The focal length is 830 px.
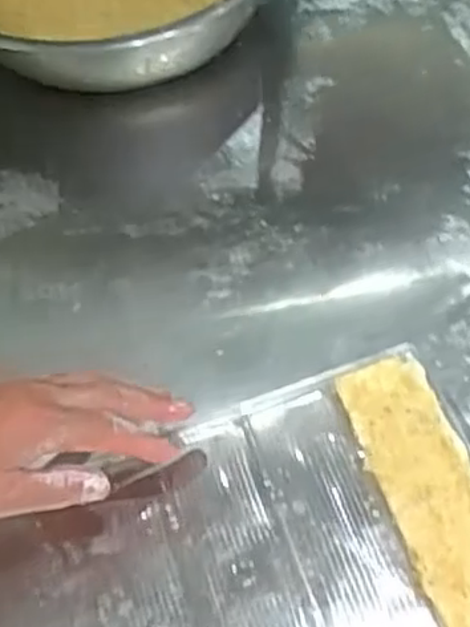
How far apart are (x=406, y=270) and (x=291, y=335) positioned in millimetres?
97

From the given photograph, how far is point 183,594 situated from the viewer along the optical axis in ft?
1.61

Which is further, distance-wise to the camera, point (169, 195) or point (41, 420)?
point (169, 195)

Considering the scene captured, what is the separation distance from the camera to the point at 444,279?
0.58 metres

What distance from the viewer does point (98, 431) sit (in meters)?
0.45

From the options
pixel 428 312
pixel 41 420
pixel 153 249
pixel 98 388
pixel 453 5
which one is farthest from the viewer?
pixel 453 5

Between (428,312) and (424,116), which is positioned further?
(424,116)

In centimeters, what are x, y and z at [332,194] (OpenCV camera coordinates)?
(7.5, -9.2, 62.6)

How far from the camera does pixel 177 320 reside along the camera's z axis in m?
0.59

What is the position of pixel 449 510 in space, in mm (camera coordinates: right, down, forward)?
(126, 116, 485)

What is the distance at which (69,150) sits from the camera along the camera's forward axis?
2.458ft

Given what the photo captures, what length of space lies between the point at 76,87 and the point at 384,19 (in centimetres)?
29.1

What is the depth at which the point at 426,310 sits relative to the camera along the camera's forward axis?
56.6cm

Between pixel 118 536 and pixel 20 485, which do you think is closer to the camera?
pixel 20 485

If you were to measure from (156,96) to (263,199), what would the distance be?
180 mm

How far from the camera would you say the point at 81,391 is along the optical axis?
472mm

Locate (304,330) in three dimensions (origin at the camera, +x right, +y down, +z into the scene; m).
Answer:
(0.049, 0.011, 0.571)

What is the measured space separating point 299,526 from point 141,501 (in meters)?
0.10

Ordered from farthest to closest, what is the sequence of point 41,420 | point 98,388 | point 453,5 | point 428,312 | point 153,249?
point 453,5 → point 153,249 → point 428,312 → point 98,388 → point 41,420

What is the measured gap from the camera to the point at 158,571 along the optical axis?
498 mm

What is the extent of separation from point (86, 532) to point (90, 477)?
3.01 inches

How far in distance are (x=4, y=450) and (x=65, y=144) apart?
0.39 meters

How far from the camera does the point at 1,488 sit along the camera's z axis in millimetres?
428
